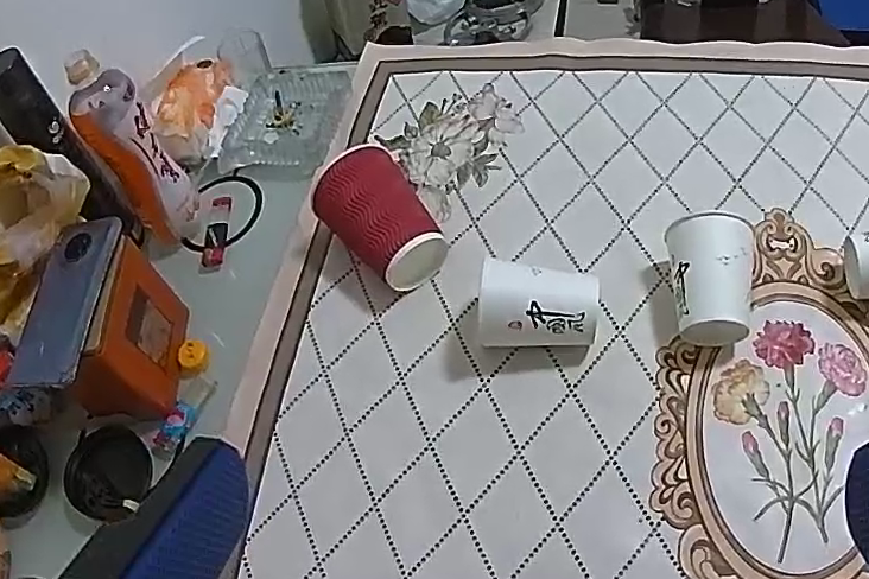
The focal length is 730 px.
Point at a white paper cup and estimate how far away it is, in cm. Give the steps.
Location: (539, 300)
Edges: (476, 302), (598, 318)
Apparent span = sqrt((598 - 476)^2 + (318 - 302)^2) = 123 px
Real span: about 9.2 cm
Distance = focal length * real span / apparent span = 730 * 9.2 / 123 = 54.6 cm
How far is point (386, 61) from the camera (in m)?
0.826
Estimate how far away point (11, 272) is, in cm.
51.1
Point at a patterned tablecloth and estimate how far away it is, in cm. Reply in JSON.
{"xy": [539, 552], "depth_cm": 47.5}
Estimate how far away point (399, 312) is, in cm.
61.2
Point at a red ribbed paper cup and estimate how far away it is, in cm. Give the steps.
Location: (378, 215)
Edges: (333, 159), (427, 279)
Apparent span = sqrt((427 - 333)^2 + (279 - 159)^2) = 152 px
Real span: about 13.2 cm
Distance = focal length * real span / apparent span = 730 * 13.2 / 152 = 63.4 cm
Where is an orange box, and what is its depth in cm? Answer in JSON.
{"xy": [137, 331], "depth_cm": 53.5}
